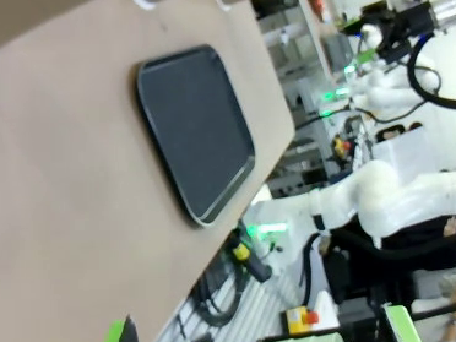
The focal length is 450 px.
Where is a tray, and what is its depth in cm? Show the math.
Position in the image: (196, 130)
Edge pixels: (168, 55), (228, 202)
Size in pixels = √((228 - 168)² + (202 - 55)²) = 159 px
Actual size ≈ 26.1 cm
Depth = focal length × actual size / size in pixels = 450 × 26.1 / 159 = 73.9 cm
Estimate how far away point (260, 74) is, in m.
1.144
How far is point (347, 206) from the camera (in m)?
1.109
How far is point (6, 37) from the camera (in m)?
0.341
